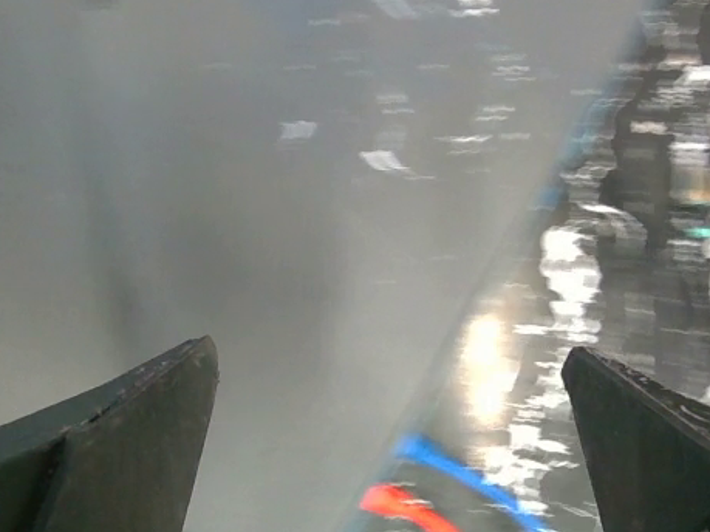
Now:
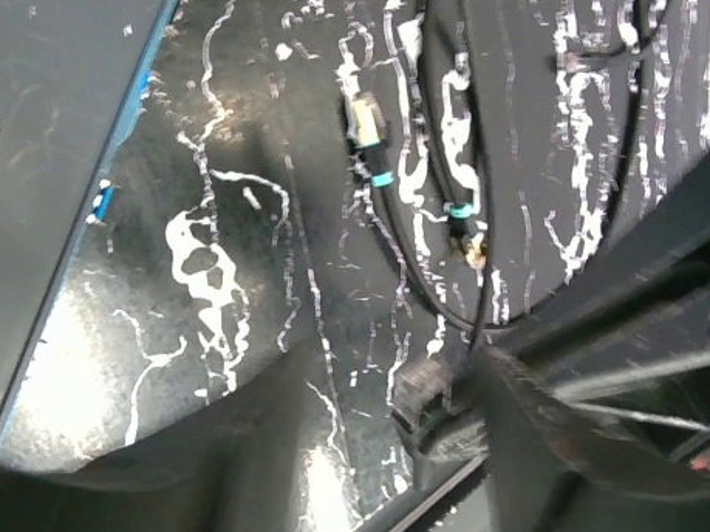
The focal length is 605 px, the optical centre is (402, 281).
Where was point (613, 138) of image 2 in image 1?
out of view
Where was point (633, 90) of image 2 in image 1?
out of view
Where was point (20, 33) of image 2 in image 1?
[535, 87]
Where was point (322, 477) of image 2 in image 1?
hidden
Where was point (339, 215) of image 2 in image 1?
[665, 256]
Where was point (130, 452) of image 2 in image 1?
on the gripper
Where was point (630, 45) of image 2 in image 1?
out of view
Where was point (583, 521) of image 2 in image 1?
on the gripper
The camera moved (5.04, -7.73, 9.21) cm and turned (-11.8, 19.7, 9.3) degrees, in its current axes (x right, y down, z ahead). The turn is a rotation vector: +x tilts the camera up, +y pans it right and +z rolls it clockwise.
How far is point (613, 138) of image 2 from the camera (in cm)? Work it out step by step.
Match in image 1: out of view, so can't triangulate
Depth by eye ≈ 48.1 cm
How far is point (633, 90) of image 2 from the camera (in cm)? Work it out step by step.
Match in image 1: out of view, so can't triangulate
Depth by eye ≈ 49.2 cm
